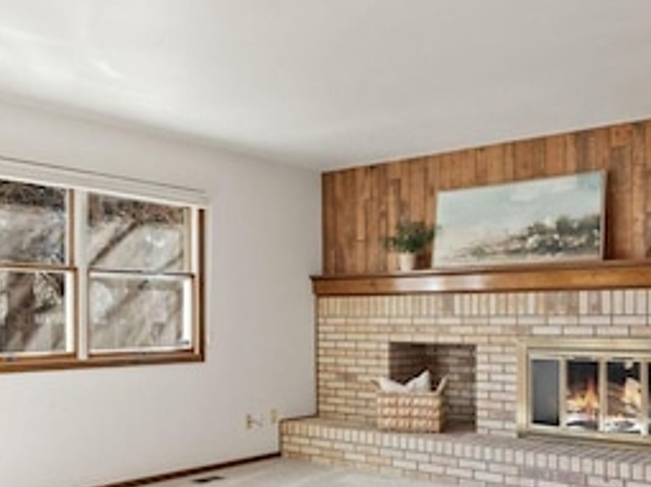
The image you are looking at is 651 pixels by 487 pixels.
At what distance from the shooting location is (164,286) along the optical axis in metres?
5.68

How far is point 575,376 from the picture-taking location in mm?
5753

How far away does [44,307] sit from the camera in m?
4.81

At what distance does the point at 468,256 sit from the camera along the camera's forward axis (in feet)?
20.2

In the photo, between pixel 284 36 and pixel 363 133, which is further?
pixel 363 133

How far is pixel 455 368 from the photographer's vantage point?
22.3 feet

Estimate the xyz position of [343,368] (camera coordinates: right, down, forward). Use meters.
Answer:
(0.13, 1.03, 6.73)

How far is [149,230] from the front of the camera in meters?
5.63

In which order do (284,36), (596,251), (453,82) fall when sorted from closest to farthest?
1. (284,36)
2. (453,82)
3. (596,251)

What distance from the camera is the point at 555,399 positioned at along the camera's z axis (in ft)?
19.0

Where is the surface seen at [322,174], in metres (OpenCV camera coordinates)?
(-0.06, -0.55, 7.06)

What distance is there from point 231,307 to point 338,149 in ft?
4.50

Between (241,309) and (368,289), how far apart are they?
1050mm

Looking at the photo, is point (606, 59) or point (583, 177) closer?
point (606, 59)

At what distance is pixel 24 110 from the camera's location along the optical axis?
184 inches

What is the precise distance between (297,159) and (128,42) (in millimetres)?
2849

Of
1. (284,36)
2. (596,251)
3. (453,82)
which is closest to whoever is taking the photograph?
(284,36)

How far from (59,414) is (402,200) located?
125 inches

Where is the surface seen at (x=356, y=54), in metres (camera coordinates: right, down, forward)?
(0.12, -0.87, 4.12)

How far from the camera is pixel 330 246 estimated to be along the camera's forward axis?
700 centimetres

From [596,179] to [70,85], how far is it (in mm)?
3415

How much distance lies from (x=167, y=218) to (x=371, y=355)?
78.0 inches

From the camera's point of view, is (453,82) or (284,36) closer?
(284,36)
